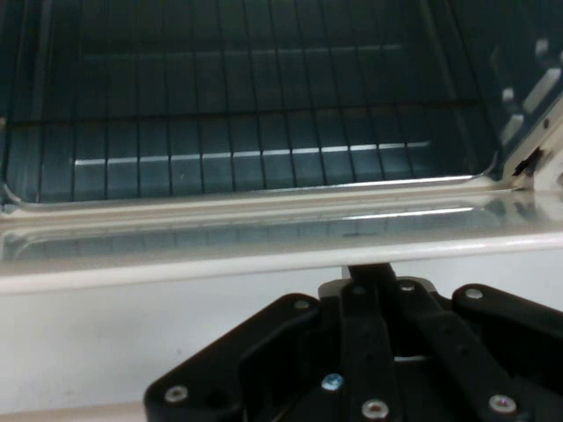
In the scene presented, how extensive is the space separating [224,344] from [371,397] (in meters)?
0.04

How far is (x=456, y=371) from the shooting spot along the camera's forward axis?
0.10m

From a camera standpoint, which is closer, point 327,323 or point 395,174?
point 327,323

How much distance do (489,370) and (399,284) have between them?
0.05 metres

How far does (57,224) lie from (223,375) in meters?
0.31

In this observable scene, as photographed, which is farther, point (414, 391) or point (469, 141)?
point (469, 141)

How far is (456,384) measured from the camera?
3.91 inches

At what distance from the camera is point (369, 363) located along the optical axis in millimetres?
107

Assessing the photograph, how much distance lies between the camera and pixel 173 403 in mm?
102

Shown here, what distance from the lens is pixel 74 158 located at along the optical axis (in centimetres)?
41.7

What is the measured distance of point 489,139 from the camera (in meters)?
0.42

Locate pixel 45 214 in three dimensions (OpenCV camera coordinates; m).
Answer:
(-0.167, 0.003, 0.379)

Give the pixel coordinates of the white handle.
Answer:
[176, 277]

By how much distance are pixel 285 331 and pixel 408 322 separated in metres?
0.03

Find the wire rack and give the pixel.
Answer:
[263,140]

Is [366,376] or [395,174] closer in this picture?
[366,376]

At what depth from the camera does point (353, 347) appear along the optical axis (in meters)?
0.11

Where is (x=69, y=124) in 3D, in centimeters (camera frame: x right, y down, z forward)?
(-17.0, -6.9, 42.8)

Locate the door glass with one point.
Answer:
(263, 233)

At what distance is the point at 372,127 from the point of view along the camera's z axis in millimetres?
444
